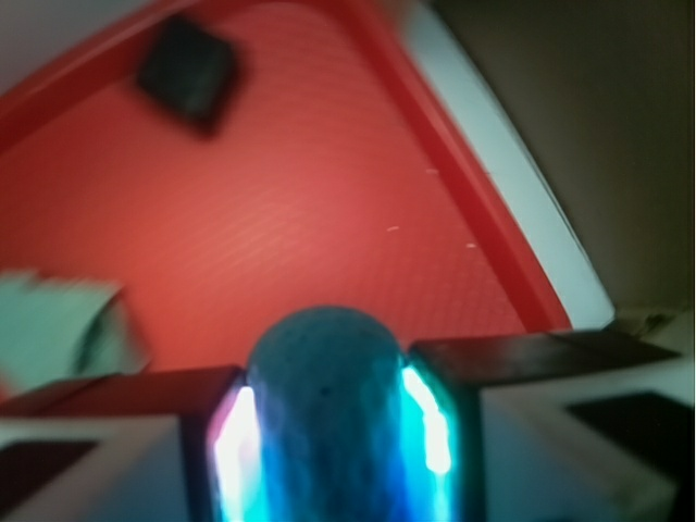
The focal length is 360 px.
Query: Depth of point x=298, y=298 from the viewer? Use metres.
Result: Roughly 0.212 m.
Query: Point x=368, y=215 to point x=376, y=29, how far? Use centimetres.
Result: Roughly 11.0 cm.
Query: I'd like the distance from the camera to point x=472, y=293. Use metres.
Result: Roughly 0.222 m.
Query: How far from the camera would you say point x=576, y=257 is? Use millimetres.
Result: Roughly 234 mm.
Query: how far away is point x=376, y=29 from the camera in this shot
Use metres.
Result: Roughly 0.206 m.
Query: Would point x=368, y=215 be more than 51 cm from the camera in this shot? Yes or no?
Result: No.
